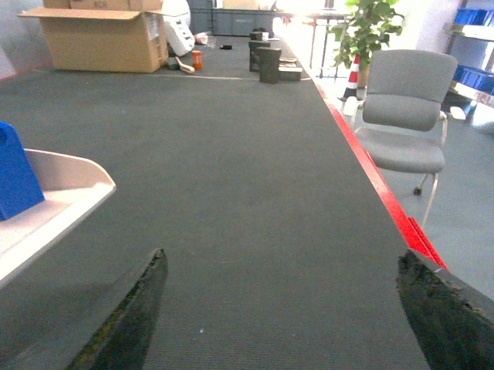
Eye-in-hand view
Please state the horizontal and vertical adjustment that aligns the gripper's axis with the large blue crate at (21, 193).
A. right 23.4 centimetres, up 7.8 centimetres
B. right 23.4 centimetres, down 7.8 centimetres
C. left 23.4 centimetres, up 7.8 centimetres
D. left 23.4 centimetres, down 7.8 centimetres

D

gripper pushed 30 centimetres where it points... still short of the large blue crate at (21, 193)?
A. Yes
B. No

B

